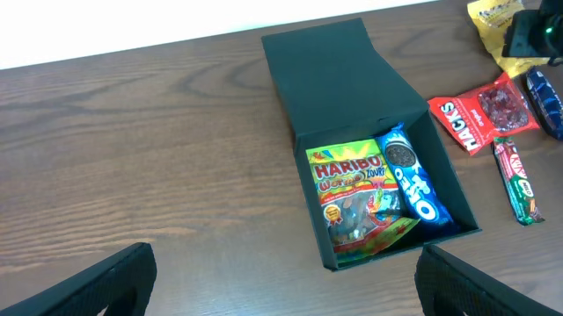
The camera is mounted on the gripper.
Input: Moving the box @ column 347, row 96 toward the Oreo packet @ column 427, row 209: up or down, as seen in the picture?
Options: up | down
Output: down
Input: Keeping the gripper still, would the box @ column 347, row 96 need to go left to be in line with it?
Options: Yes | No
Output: Yes
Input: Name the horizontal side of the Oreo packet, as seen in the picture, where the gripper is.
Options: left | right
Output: left
